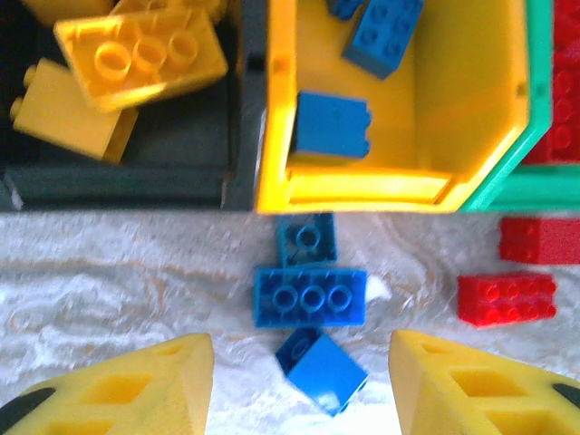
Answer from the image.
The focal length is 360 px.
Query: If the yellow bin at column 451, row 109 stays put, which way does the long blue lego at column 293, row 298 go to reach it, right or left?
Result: Right
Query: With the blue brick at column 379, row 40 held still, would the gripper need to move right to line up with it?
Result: Yes
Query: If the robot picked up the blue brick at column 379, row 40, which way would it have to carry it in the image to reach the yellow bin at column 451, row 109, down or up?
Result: Down
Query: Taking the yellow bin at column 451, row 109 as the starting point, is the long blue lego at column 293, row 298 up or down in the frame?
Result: Down
